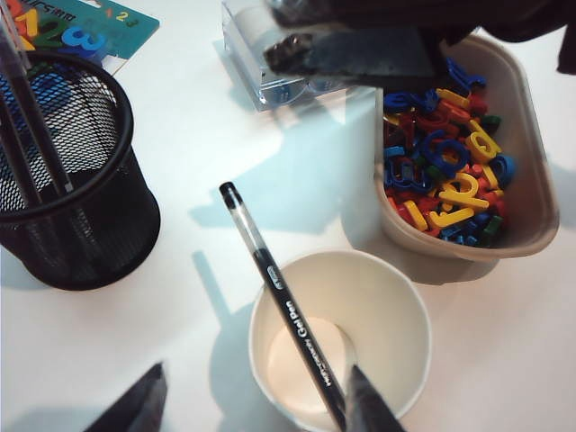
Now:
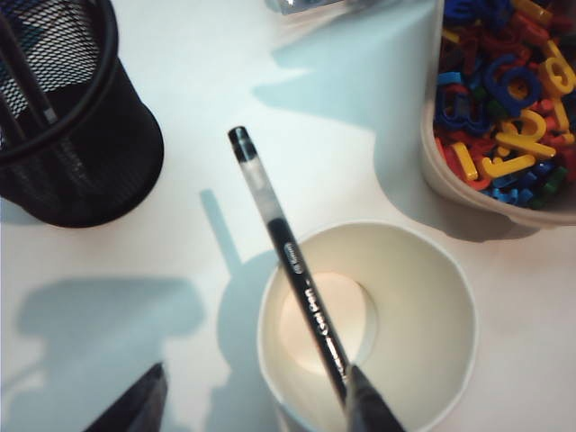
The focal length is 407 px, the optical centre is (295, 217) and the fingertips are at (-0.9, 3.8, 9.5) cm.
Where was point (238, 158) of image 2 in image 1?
[228, 206]
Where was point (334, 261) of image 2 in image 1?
[312, 301]
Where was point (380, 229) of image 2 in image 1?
[347, 258]
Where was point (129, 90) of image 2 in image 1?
[137, 171]
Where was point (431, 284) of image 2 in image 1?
[392, 304]
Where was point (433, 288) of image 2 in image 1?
[394, 307]
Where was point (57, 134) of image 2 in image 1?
[74, 198]
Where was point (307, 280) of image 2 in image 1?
[287, 295]
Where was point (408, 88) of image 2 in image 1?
[363, 163]
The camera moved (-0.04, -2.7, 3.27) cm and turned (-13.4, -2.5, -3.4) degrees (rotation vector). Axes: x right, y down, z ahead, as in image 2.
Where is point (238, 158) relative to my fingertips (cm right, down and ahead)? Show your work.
In image 1: (228, 206)
Lens distortion: small
Corrected for the turn = (228, 206) rotated by (13.4, 2.5, 3.4) degrees = (248, 105)
Shift in y = 105 - 158 = -53 px
Pixels from centre = 105 - 217 = -112 px
Depth = (focal length × move down - pixels from centre × move ahead) / shift = (407 × (-2.7) - (-112) × 3.27) / (-53) = (-1098.9 - (-366.24)) / (-53) = -732.66 / (-53) = 13.8 cm
Right of the camera = (x - centre x) × depth / focal length = (238 - 295) × 13.8 / 407 = -1.9 cm
Down from the camera = (y - centre y) × depth / focal length = (158 - 217) × 13.8 / 407 = -2.0 cm
From the fingertips = (right, down, depth) - fingertips = (-1.9, -2.0, 13.8) - (-0.9, 3.8, 9.5) = (-1.0, -5.8, 4.3) cm
Is that point where the fingertips would close? no
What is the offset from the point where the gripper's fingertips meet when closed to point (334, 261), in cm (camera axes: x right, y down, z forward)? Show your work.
In image 1: (312, 301)
Lens distortion: small
Corrected for the turn = (312, 301) rotated by (13.4, 2.5, 3.4) degrees = (327, 206)
Shift in y = 206 - 261 = -55 px
Pixels from centre = 206 - 217 = -11 px
Depth = (focal length × move down - pixels from centre × move ahead) / shift = (407 × (-2.7) - (-11) × 3.27) / (-55) = (-1098.9 - (-35.97)) / (-55) = -1062.93 / (-55) = 19.3 cm
Right of the camera = (x - centre x) × depth / focal length = (334 - 295) × 19.3 / 407 = 1.8 cm
Down from the camera = (y - centre y) × depth / focal length = (261 - 217) × 19.3 / 407 = 2.1 cm
From the fingertips = (right, down, depth) - fingertips = (1.8, 2.1, 19.3) - (-0.9, 3.8, 9.5) = (2.7, -1.7, 9.8) cm
Is that point where the fingertips would close? no
